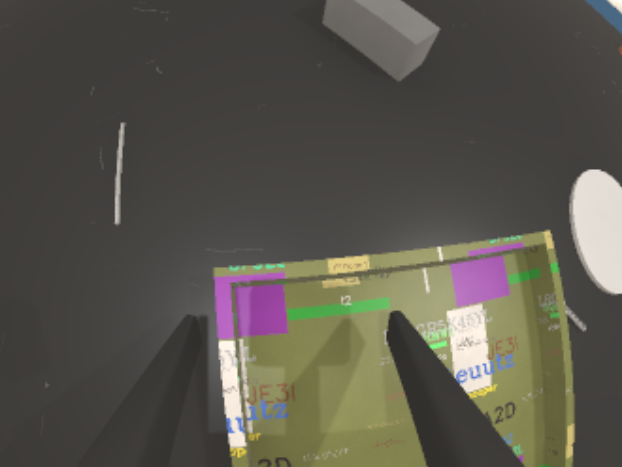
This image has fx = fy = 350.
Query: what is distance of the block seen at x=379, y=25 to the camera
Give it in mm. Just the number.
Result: 186
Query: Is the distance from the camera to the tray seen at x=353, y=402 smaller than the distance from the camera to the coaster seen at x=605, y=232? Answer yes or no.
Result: Yes
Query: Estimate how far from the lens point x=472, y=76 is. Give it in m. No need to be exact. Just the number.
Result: 0.22
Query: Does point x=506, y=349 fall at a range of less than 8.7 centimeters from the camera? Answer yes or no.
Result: No
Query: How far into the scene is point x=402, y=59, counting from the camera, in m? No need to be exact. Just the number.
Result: 0.19
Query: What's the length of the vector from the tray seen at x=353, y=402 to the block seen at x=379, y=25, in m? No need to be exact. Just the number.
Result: 0.21
